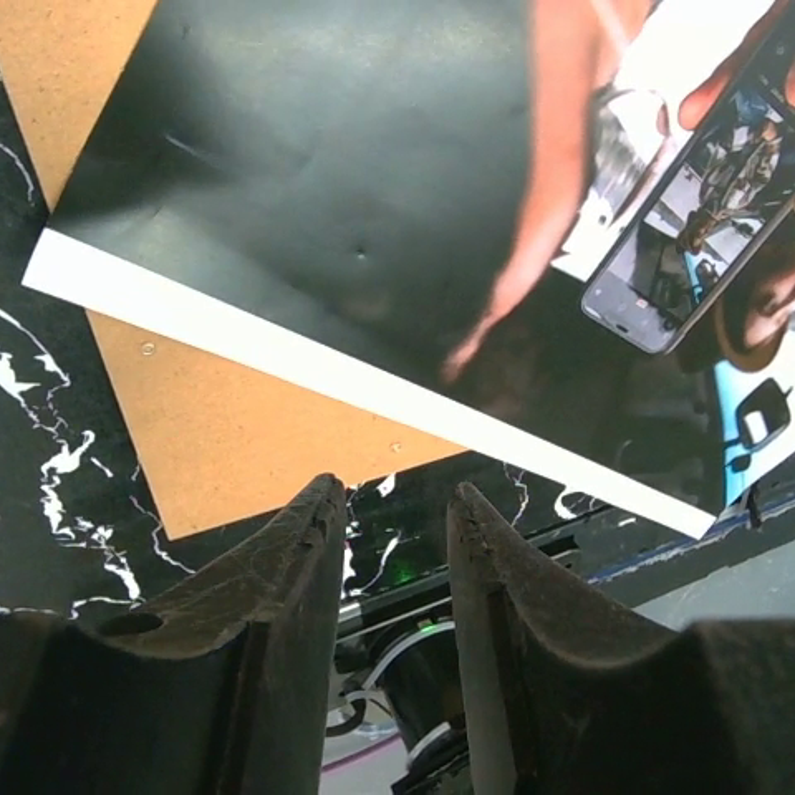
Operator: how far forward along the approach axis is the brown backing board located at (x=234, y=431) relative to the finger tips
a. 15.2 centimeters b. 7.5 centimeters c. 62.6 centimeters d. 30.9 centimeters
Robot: b
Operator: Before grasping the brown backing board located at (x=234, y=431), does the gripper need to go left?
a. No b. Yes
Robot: b
